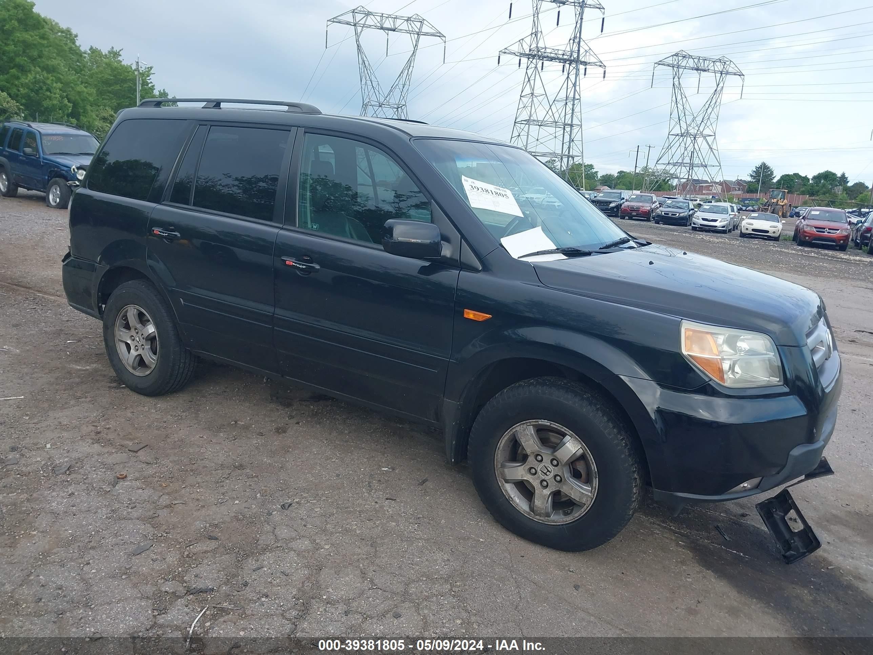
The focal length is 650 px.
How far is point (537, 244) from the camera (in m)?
3.365
